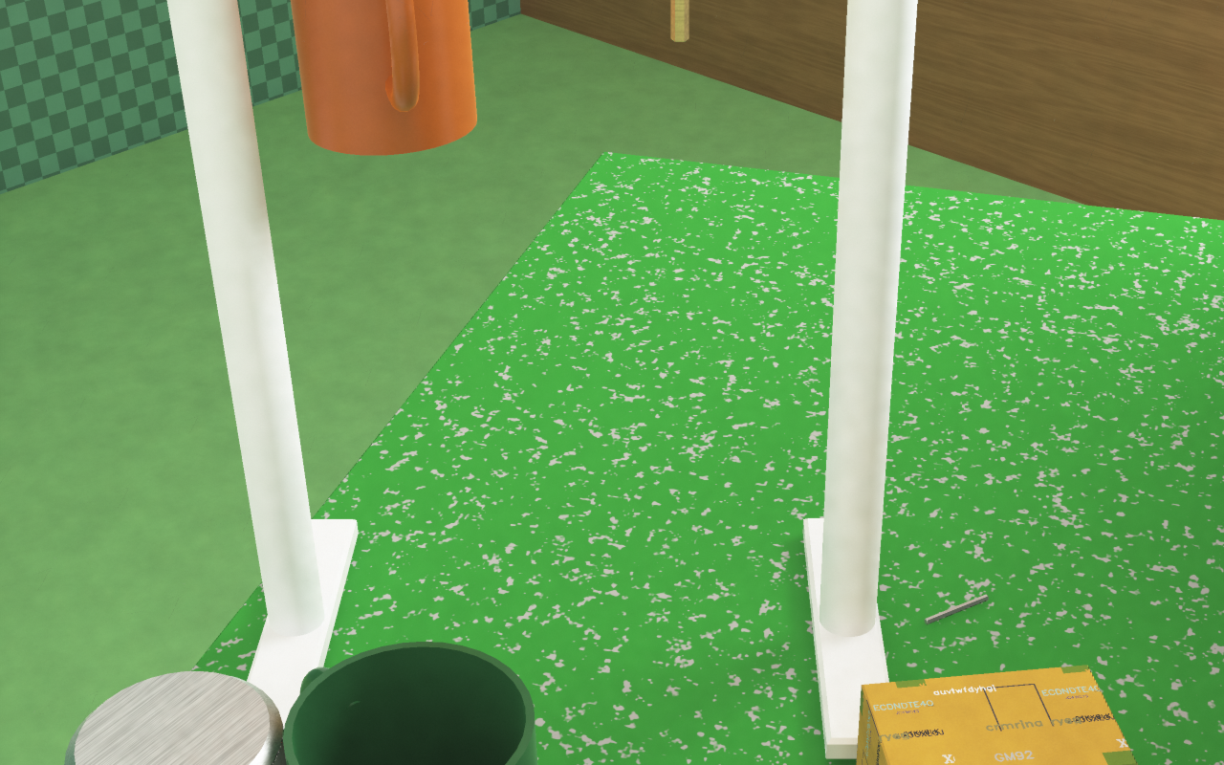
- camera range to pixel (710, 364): 101.7 centimeters
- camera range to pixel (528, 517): 89.2 centimeters
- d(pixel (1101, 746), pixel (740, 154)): 277.7 centimeters
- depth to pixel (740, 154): 338.6 centimeters
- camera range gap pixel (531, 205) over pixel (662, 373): 220.8 centimeters
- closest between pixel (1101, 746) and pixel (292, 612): Pixel (1101, 746)
